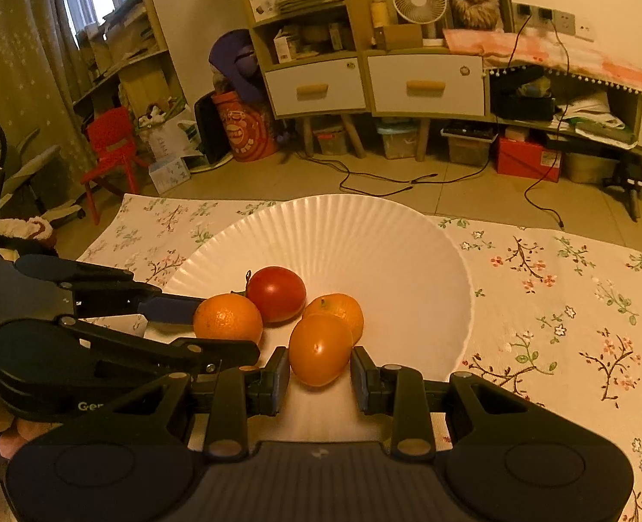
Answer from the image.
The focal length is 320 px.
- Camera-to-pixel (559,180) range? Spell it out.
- Eight hundred forty millimetres
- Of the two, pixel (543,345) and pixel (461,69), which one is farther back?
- Pixel (461,69)
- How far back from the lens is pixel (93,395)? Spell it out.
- Eighty-one millimetres
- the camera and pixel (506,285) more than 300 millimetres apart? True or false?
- False
